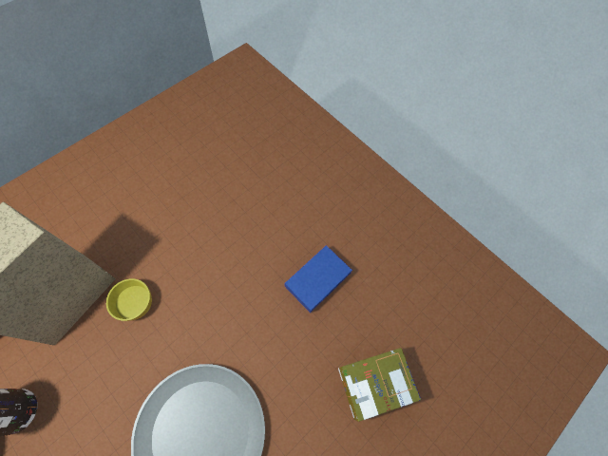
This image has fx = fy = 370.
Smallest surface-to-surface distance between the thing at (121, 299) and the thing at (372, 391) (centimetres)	28.0
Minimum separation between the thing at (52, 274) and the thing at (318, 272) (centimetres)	25.4
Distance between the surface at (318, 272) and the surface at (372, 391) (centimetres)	17.7
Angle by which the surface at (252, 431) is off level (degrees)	22
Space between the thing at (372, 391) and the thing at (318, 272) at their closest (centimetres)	8.5
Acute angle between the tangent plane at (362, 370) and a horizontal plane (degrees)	0
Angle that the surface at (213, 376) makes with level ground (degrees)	25
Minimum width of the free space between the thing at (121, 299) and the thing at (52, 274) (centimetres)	1.9
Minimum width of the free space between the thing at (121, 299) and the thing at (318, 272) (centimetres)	19.2
